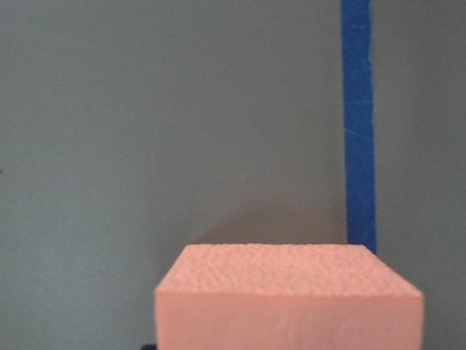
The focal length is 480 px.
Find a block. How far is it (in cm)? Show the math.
Pixel: (289, 339)
Endpoints: (157, 341), (421, 341)
Size in pixels = 421 - 157 = 264 px
Physical size ≈ 5.9 cm
Depth = focal length * physical size / size in pixels = 480 * 5.9 / 264 = 10.7 cm
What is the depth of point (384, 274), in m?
0.130
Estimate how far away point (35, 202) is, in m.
0.165
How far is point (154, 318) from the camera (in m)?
0.168
